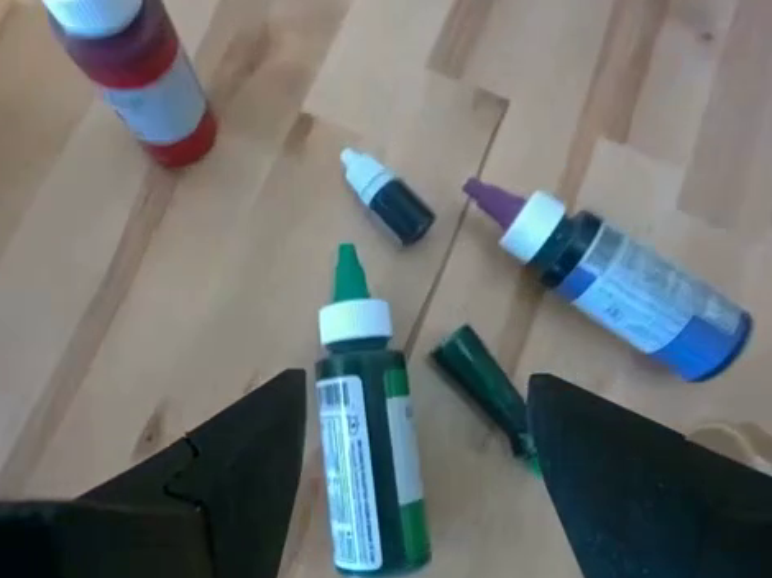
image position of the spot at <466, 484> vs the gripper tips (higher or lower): lower
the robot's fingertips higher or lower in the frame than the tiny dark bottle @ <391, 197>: lower
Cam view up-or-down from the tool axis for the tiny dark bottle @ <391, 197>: up
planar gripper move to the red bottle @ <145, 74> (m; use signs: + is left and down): [+0.084, -0.066]
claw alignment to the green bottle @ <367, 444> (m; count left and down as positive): [+0.012, +0.052]
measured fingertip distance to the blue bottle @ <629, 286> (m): 0.125
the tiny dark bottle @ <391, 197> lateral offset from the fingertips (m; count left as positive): +0.002
